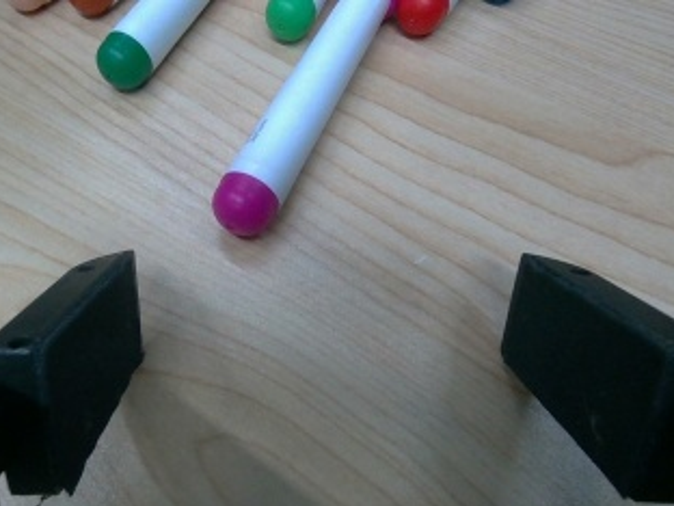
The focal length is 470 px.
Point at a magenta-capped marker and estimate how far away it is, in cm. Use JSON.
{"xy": [294, 120], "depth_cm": 11.7}
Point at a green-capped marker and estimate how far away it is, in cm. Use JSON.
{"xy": [145, 35], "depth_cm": 13.2}
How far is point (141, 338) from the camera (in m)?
0.103
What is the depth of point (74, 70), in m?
0.145
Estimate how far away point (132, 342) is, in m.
0.090
